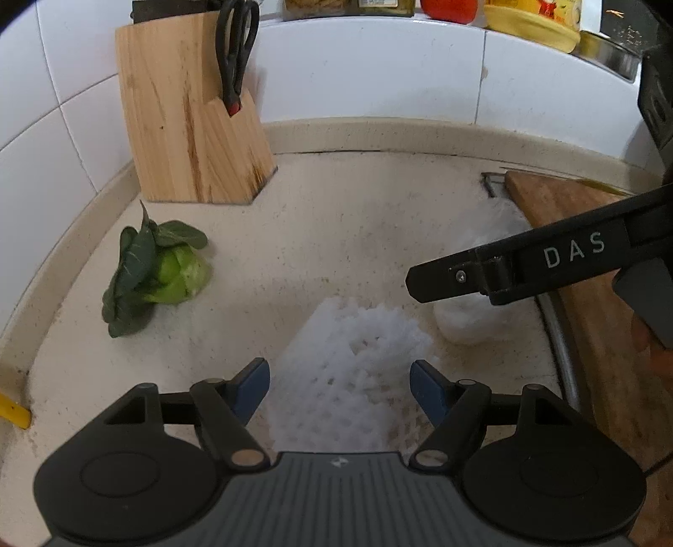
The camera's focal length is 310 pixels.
(1) Tell me if the green leafy vegetable at 157,274 is beyond 0.1 meters from the camera. (yes/no)
Solution: Yes
(2) What's the distance from my viewpoint to the speckled kitchen countertop at 358,219? Reply in plain English.
Solution: The camera is separated from the speckled kitchen countertop at 358,219 by 0.27 meters.
(3) Is the spot at pixel 151,214 located more distant from the camera compared to the wooden knife block at 189,122? (yes/no)
Solution: Yes
(4) how far away is the spot at pixel 144,399 from the camera in this shot
Reply in plain English.
Solution: The spot at pixel 144,399 is at a depth of 0.08 meters.
(5) Compute the depth of the spot at pixel 276,109 in camera coordinates. Reply in plain English.
Solution: The estimated depth of the spot at pixel 276,109 from the camera is 0.33 meters.
(6) Is the spot at pixel 329,59 at a shallower depth than the spot at pixel 126,158? (yes/no)
Solution: Yes
